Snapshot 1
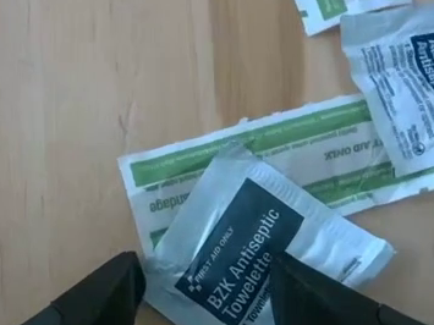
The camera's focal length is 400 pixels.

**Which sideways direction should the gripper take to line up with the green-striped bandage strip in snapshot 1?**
Right.

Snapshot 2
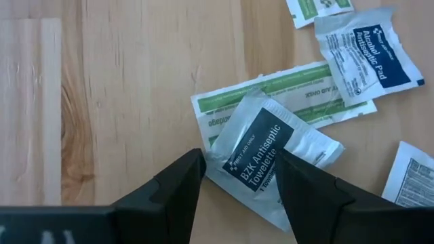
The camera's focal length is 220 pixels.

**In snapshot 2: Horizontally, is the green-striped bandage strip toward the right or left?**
Right.

